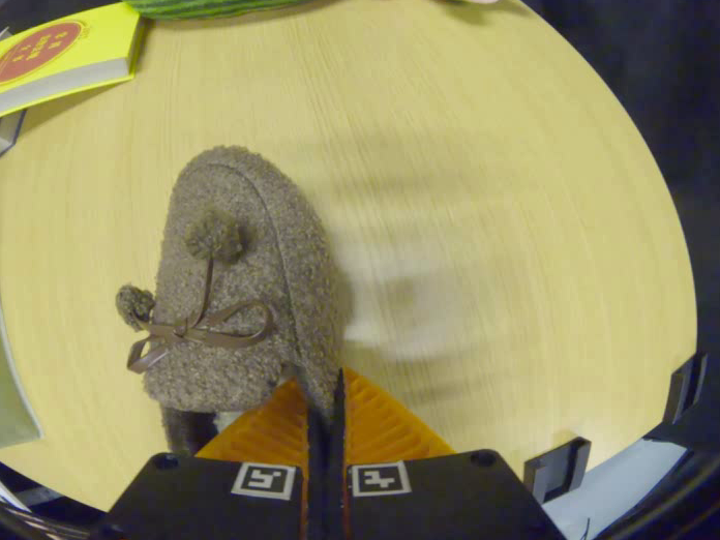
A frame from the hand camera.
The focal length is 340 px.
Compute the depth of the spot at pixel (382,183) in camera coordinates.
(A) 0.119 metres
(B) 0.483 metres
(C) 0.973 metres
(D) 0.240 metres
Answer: (D)
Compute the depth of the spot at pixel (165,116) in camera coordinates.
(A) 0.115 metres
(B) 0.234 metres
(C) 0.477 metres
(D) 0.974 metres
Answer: (B)
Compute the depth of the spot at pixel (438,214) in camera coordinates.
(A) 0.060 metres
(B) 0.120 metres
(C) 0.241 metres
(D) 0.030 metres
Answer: (C)
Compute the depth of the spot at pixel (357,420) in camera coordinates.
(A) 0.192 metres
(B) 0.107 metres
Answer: (B)
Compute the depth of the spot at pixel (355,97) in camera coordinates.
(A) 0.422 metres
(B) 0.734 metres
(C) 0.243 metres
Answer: (C)
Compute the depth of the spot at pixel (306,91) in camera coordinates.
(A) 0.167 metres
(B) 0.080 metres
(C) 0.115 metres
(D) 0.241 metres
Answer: (D)
